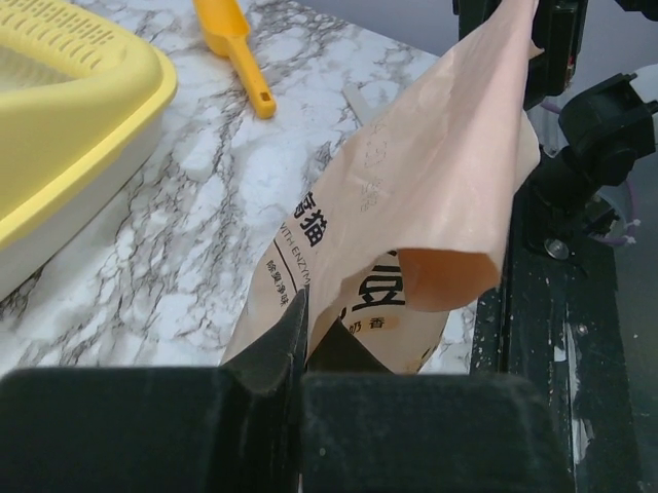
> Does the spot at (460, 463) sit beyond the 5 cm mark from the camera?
no
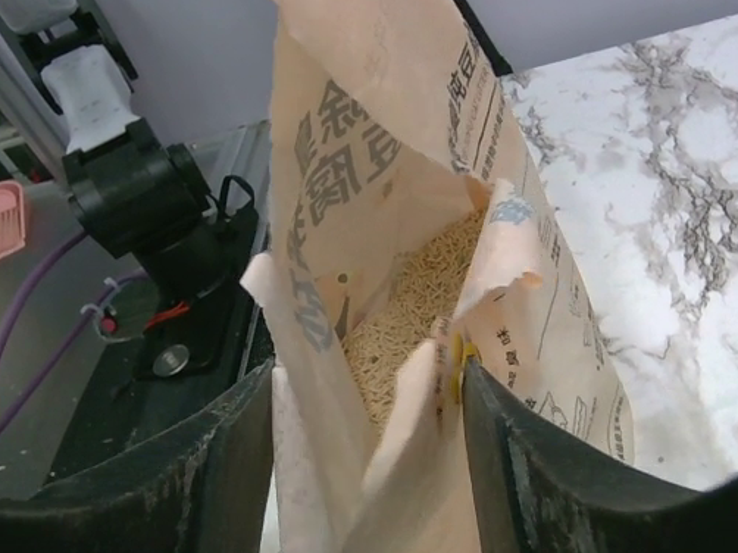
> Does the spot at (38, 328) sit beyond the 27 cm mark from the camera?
yes
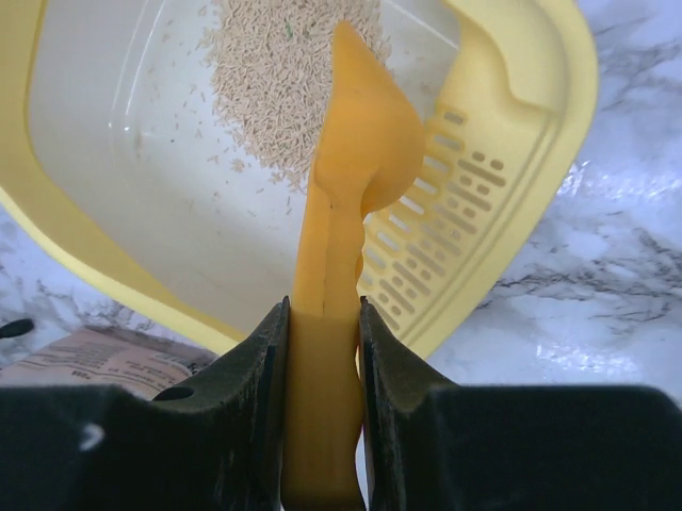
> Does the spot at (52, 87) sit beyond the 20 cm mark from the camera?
yes
